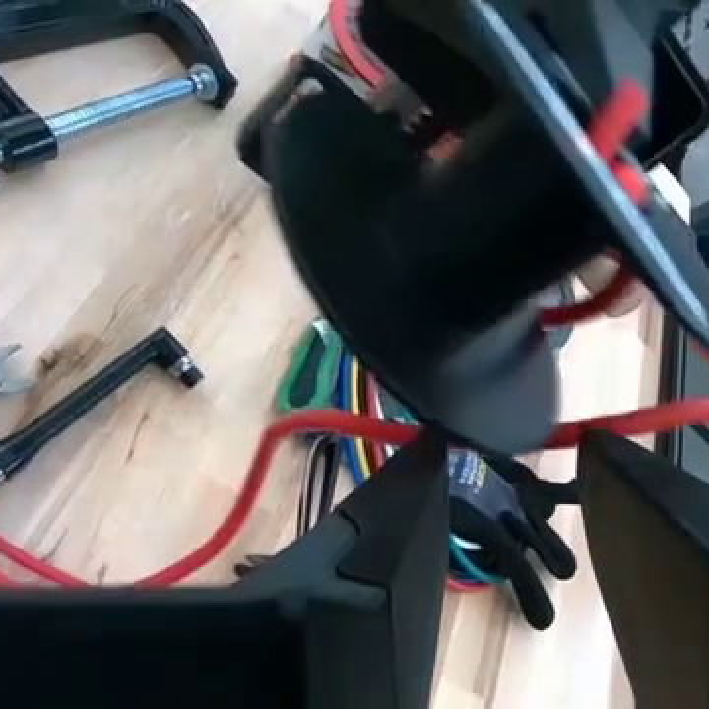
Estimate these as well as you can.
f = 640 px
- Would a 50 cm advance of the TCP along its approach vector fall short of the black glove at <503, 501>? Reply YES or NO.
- NO.
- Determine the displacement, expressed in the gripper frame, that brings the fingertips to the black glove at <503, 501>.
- Right: 2.4 cm, down: 17.4 cm, forward: 24.6 cm.
